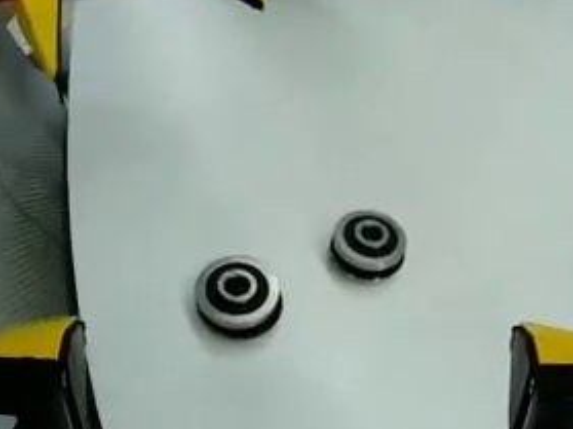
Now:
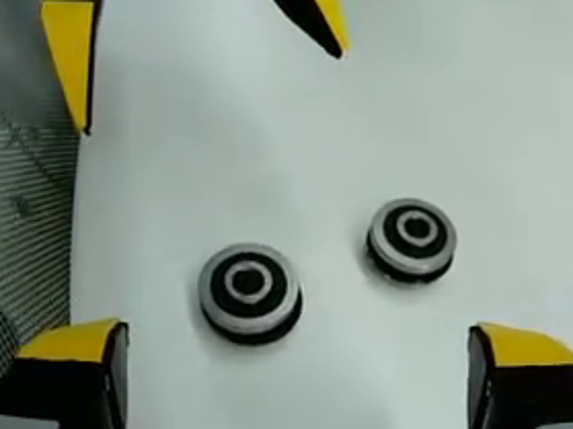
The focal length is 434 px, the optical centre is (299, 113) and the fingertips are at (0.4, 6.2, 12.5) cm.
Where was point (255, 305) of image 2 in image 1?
[245, 304]
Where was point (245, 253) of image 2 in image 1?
[232, 263]
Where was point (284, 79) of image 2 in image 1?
[236, 103]
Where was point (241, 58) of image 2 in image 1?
[197, 92]
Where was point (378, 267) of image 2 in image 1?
[342, 268]
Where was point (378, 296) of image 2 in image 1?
[343, 292]
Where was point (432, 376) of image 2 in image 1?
[397, 363]
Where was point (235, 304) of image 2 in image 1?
[227, 304]
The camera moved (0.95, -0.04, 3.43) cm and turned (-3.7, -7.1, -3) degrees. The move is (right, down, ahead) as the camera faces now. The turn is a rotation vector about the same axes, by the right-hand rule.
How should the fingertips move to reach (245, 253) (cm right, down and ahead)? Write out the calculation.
Match in image 1: (232, 263)
Lens distortion: too large to triangulate
Depth ≈ 17.9 cm
Right of the camera ≈ -2.3 cm
Down from the camera ≈ 6.0 cm
Offset = (right, down, depth) − fingertips = (-2.3, 6.0, 17.9) − (0.4, 6.2, 12.5) = (-2.7, -0.2, 5.4) cm
Is that point where the fingertips would close? no
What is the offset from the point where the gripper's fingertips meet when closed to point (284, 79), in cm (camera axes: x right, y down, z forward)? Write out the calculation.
Match in image 1: (236, 103)
Lens distortion: small
Corrected for the turn = (236, 103) rotated by (3.7, 7.1, 3) degrees = (291, 73)
Shift in x = 291 − 284 = 7 px, too small to triangulate
Depth ≈ 31.7 cm
Right of the camera = (x − centre x) × depth ÷ focal length = (284 − 299) × 31.7 ÷ 434 = -1.1 cm
Down from the camera = (y − centre y) × depth ÷ focal length = (79 − 113) × 31.7 ÷ 434 = -2.5 cm
Offset = (right, down, depth) − fingertips = (-1.1, -2.5, 31.7) − (0.4, 6.2, 12.5) = (-1.5, -8.7, 19.2) cm
Is that point where the fingertips would close? no
